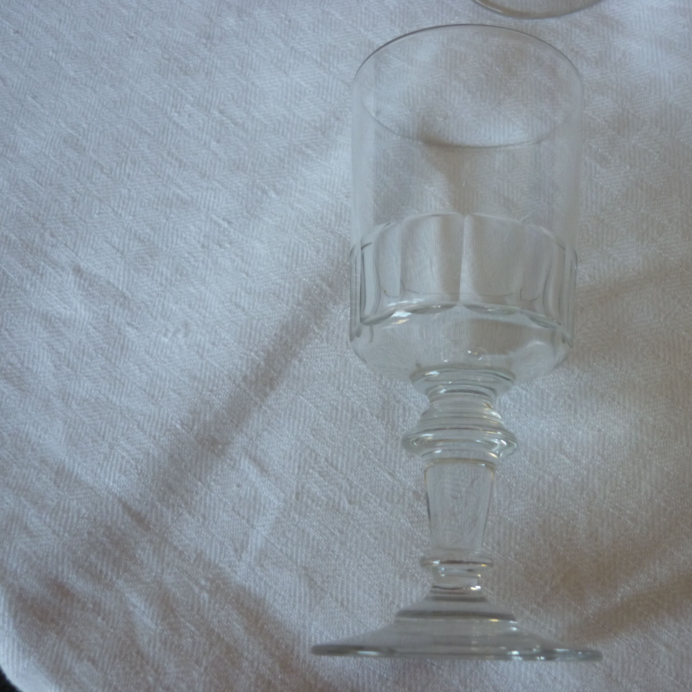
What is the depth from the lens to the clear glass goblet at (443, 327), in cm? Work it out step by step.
Opposite edges: (459, 23), (459, 655)
Physical span across the view ≈ 15.7 cm
Apparent span = 655 - 23 = 632 px
Focal length ≈ 880 px
Distance = focal length × physical span / apparent span = 880 × 15.7 / 632 = 21.9 cm
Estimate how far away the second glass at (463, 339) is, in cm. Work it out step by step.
Opposite edges: (459, 23), (459, 658)
Physical span across the view ≈ 15.8 cm
Apparent span = 658 - 23 = 635 px
Distance = focal length × physical span / apparent span = 880 × 15.8 / 635 = 21.9 cm
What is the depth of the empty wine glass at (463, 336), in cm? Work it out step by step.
Opposite edges: (475, 24), (455, 657)
Physical span across the view ≈ 15.7 cm
Apparent span = √((475 - 455)² + (657 - 24)²) = 633 px
Distance = focal length × physical span / apparent span = 880 × 15.7 / 633 = 21.8 cm
